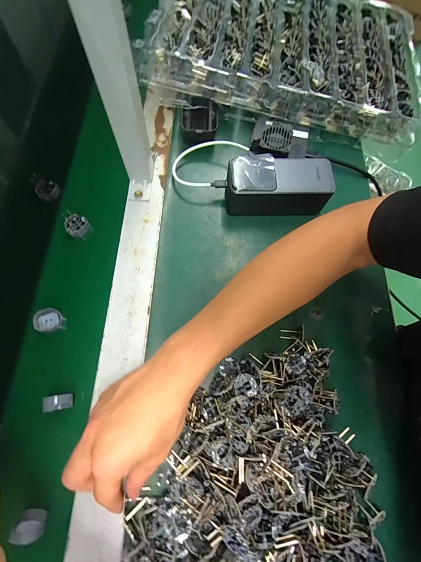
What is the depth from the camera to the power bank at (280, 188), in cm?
34.6
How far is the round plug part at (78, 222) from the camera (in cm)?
35.1
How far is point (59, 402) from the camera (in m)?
0.27
